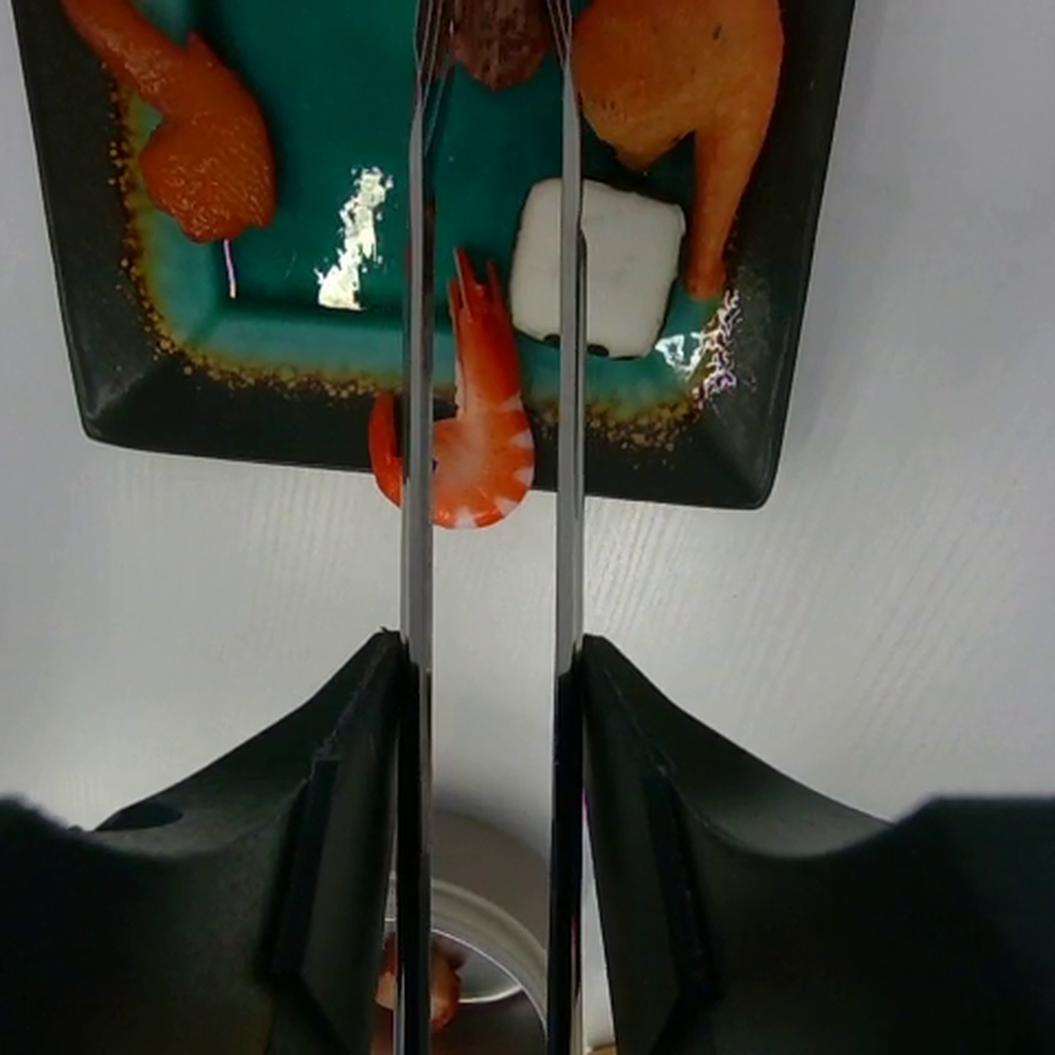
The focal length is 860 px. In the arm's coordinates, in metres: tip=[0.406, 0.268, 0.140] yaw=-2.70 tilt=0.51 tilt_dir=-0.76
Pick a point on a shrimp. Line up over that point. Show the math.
Shrimp: at (478, 451)
Going straight down, the gripper lands at: (567, 465)
Error right in the image ~ -0.023 m
Error up in the image ~ 0.007 m
Image right, in the arm's axes = (cos(yaw), sin(yaw)) = (cos(-2.70), sin(-2.70)) = (-0.904, -0.427)
Image up, in the arm's axes = (-sin(yaw), cos(yaw)) = (0.427, -0.904)
Move = error right * image right + error up * image up = -0.023 * (-0.904, -0.427) + 0.007 * (0.427, -0.904) = (0.024, 0.003) m
New position = tip + move = (0.406, 0.268) + (0.024, 0.003) = (0.430, 0.271) m
Distance to move = sqrt(0.024**2 + 0.003**2) = 0.024 m
Lined up before the move (within 0.02 m)? 0.024 >= 0.02, so no
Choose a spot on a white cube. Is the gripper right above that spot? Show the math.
White cube: at (596, 267)
Going straight down, the gripper lands at: (567, 465)
Error right in the image ~ 0.008 m
Error up in the image ~ 0.056 m
Image right, in the arm's axes = (cos(yaw), sin(yaw)) = (cos(-2.70), sin(-2.70)) = (-0.904, -0.427)
Image up, in the arm's axes = (-sin(yaw), cos(yaw)) = (0.427, -0.904)
Move = error right * image right + error up * image up = 0.008 * (-0.904, -0.427) + 0.056 * (0.427, -0.904) = (0.017, -0.054) m
New position = tip + move = (0.406, 0.268) + (0.017, -0.054) = (0.423, 0.214) m
Distance to move = sqrt(0.017**2 + (-0.054)**2) = 0.057 m
Lined up (within 0.02 m)? 0.057 >= 0.02, so no
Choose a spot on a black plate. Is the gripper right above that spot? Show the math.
Black plate: at (754, 440)
Going straight down, the gripper lands at: (567, 465)
Error right in the image ~ 0.050 m
Error up in the image ~ 0.011 m
Image right, in the arm's axes = (cos(yaw), sin(yaw)) = (cos(-2.70), sin(-2.70)) = (-0.904, -0.427)
Image up, in the arm's axes = (-sin(yaw), cos(yaw)) = (0.427, -0.904)
Move = error right * image right + error up * image up = 0.050 * (-0.904, -0.427) + 0.011 * (0.427, -0.904) = (-0.041, -0.031) m
New position = tip + move = (0.406, 0.268) + (-0.041, -0.031) = (0.365, 0.237) m
Distance to move = sqrt((-0.041)**2 + (-0.031)**2) = 0.051 m
Lined up (within 0.02 m)? 0.051 >= 0.02, so no
